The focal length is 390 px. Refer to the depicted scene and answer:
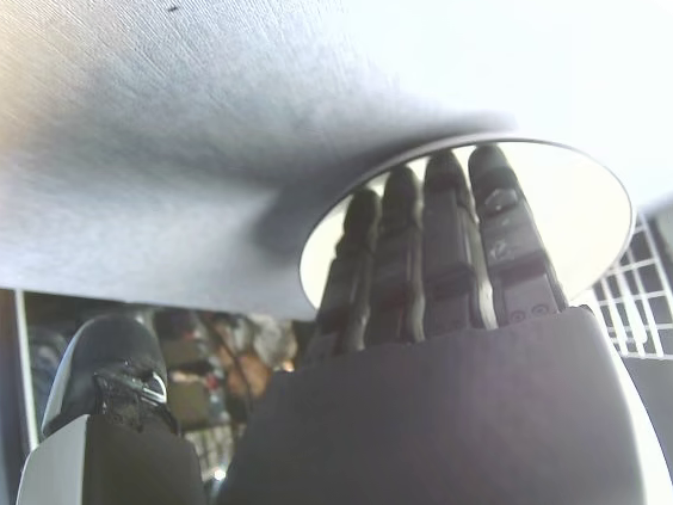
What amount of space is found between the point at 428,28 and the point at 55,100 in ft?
0.352

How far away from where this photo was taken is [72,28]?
94 mm

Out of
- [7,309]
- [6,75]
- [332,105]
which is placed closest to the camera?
[6,75]

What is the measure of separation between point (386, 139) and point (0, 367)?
1.887ft

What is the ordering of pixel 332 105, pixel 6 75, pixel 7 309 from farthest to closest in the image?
1. pixel 7 309
2. pixel 332 105
3. pixel 6 75

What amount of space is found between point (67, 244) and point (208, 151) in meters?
0.112

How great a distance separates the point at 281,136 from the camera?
0.154m

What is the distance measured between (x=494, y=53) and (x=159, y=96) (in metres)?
0.106

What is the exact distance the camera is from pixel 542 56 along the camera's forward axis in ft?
0.449

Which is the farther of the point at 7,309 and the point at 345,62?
the point at 7,309

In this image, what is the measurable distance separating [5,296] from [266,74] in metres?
0.616

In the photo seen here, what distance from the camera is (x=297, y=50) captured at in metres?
0.115

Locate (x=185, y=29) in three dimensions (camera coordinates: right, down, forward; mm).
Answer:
(-37, -54, 101)

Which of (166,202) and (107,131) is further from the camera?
(166,202)

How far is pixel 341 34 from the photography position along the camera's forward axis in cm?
11.1

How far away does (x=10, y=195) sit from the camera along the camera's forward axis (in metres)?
0.155

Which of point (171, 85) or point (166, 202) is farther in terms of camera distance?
point (166, 202)

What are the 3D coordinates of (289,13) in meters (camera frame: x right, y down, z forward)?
(-0.012, -0.059, 0.102)

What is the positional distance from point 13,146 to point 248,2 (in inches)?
3.61

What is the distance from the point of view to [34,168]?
14.3 centimetres

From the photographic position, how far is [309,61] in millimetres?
120

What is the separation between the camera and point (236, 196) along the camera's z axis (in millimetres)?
196

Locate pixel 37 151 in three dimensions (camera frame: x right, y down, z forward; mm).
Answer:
(-99, -33, 135)
